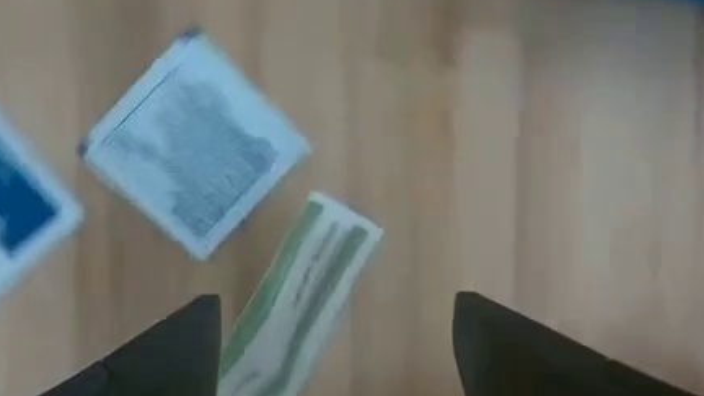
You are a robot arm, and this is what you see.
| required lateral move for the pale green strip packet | left |
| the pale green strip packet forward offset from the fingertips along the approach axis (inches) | 2 |
